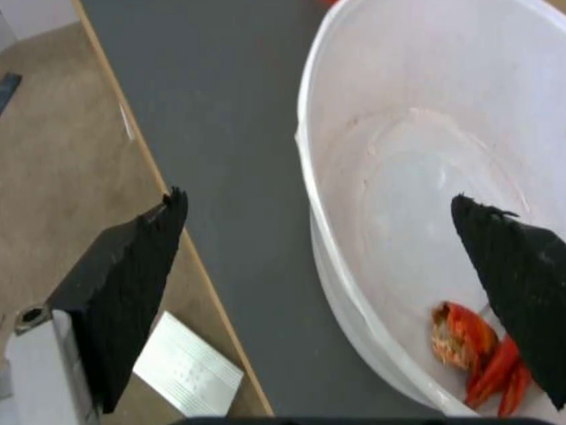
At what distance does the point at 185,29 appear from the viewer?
1.012 ft

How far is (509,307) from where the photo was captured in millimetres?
95

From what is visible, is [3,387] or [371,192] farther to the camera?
[371,192]

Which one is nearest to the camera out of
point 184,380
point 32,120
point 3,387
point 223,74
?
point 3,387

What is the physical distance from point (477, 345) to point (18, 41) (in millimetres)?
1590

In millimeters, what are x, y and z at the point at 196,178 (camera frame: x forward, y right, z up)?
(256, -67, 20)

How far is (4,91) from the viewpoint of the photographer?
3.783ft

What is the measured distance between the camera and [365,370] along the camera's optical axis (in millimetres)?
219

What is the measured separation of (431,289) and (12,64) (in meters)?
1.500

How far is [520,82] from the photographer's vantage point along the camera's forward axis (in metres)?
0.242

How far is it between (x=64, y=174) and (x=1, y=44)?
49.8 cm

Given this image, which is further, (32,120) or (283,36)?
(32,120)

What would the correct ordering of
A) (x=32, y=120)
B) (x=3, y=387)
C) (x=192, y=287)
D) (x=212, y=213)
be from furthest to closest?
(x=32, y=120) → (x=192, y=287) → (x=212, y=213) → (x=3, y=387)

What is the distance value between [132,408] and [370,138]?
31.65 inches

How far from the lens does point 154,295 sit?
0.333 ft

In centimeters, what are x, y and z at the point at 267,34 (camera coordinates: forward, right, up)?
(31.5, -1.5, 13.0)

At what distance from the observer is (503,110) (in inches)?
10.17

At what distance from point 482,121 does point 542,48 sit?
59 millimetres

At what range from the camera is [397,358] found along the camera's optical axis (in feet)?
0.429

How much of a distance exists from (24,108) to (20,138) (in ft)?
0.306

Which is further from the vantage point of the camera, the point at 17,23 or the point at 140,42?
the point at 17,23

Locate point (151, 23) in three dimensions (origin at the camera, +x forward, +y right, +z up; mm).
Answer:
(308, -123, 133)

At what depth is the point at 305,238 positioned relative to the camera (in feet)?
0.811
